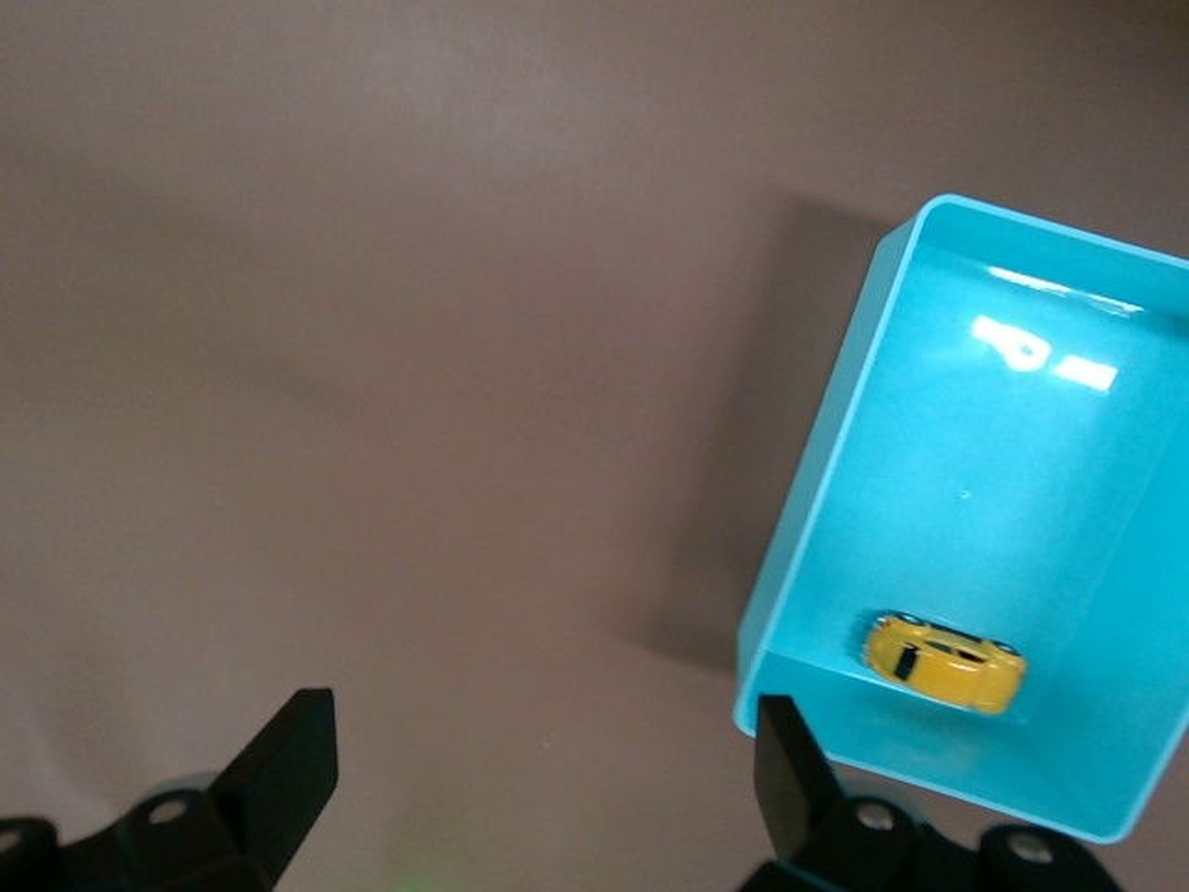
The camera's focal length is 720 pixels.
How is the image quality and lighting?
The picture is a little soft and grainy, with bright reflections and soft shadows.
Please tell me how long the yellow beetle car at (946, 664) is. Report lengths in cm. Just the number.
10.3
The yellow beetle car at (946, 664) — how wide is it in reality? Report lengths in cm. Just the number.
4.8
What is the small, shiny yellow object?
A toy car
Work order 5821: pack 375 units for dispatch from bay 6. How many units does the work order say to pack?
The work order says to pack 375 units.
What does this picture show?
A yellow toy car lies in a blue plastic bin on a brown surface, with two black gripper fingers at the bottom of the view.
